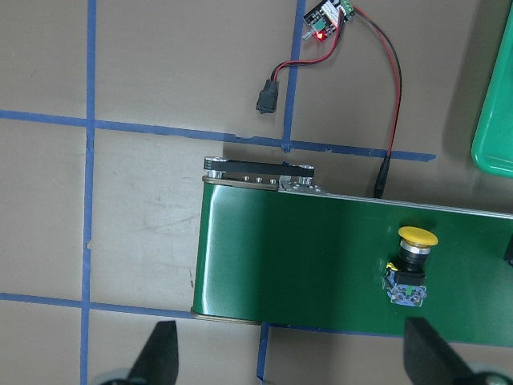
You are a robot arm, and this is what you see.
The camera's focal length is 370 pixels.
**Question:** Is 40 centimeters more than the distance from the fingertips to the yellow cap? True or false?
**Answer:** True.

